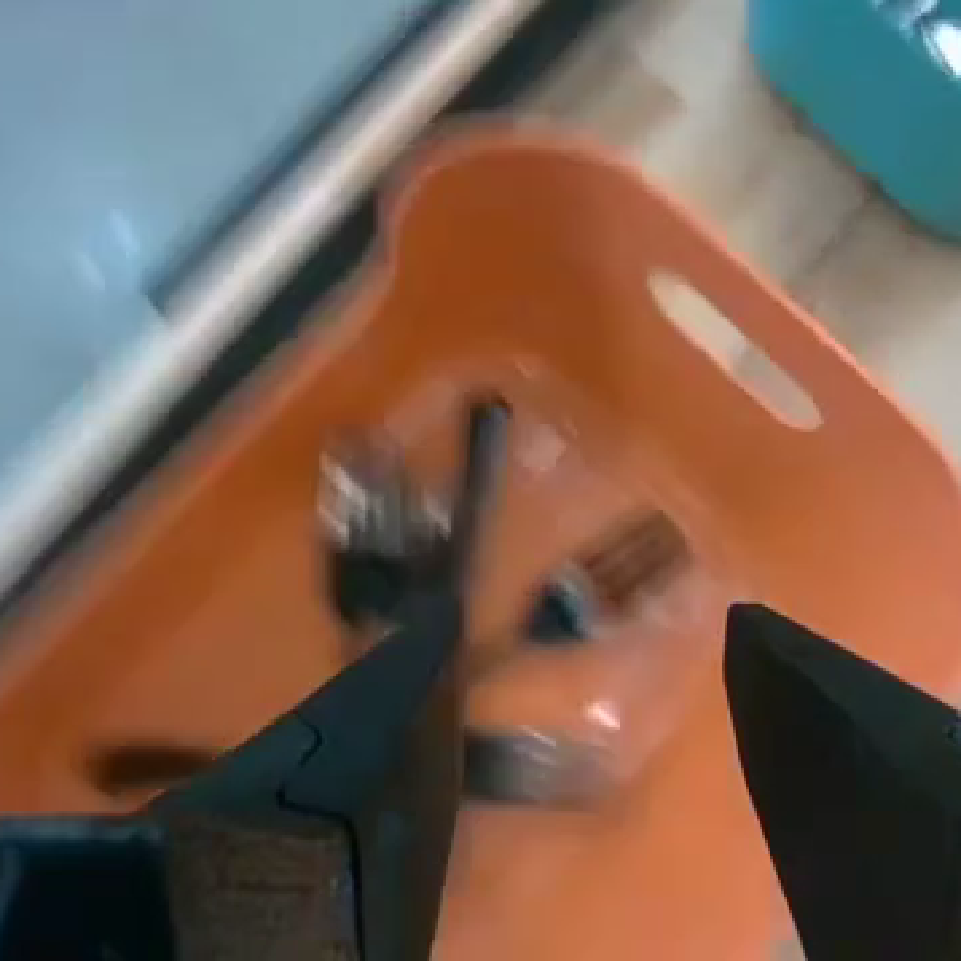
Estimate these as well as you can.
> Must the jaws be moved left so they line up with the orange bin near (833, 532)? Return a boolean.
false
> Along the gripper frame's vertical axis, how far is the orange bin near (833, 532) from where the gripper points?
49 mm down
